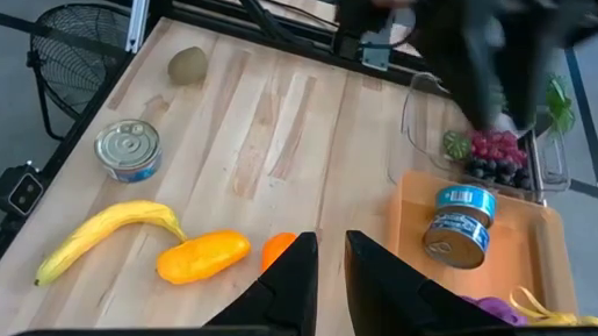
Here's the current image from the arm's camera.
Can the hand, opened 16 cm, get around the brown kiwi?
Yes
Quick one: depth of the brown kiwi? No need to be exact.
By my estimate, the brown kiwi is 62 cm from the camera.
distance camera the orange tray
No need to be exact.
From where the picture was taken, the orange tray is about 59 cm away.
